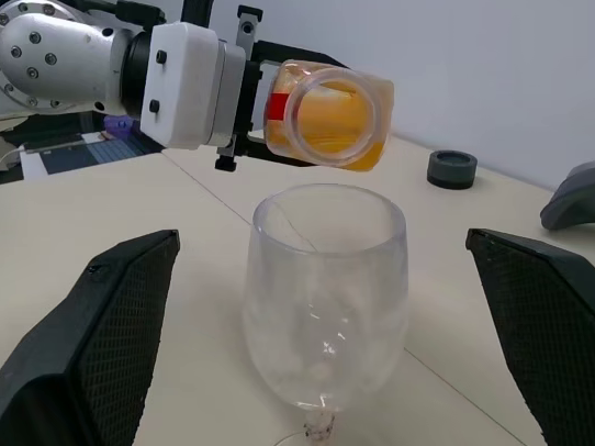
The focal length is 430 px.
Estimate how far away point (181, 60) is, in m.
0.188
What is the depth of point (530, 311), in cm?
8.0
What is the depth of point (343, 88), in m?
0.186
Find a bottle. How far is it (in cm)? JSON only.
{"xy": [327, 113], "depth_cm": 18.7}
